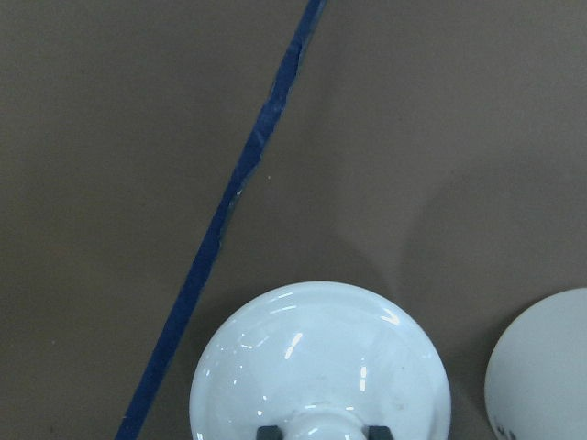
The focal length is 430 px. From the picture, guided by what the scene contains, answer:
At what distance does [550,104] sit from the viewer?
198 millimetres

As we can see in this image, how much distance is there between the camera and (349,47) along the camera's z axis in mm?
196

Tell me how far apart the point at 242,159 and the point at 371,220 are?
2.67 inches

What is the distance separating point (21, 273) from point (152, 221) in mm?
70

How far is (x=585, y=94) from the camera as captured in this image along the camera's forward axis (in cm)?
19.8

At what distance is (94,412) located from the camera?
0.212 m

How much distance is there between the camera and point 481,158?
0.658 feet

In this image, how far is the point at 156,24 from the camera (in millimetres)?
196

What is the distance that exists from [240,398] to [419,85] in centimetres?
15.8

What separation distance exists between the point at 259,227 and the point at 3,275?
128 mm

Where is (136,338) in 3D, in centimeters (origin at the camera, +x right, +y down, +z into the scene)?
(-7.7, 5.7, 20.9)

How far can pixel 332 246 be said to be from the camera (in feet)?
0.672

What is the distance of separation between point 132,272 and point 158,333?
1.27 inches

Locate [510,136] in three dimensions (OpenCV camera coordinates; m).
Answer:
(0.102, -0.040, 0.200)

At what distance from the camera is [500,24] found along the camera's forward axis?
19.5 cm

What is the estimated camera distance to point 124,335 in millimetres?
209

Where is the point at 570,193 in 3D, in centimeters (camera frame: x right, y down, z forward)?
(13.2, -1.3, 20.2)

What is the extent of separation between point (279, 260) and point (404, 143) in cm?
8.1
